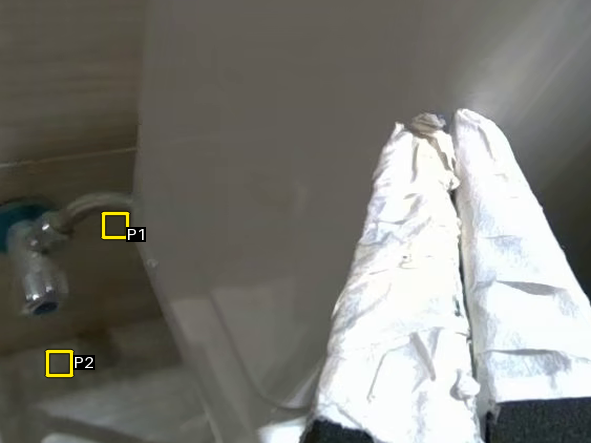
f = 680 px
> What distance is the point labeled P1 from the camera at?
55.8 centimeters
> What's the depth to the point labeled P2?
67.8 centimeters
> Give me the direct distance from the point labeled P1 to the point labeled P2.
19.4 centimeters
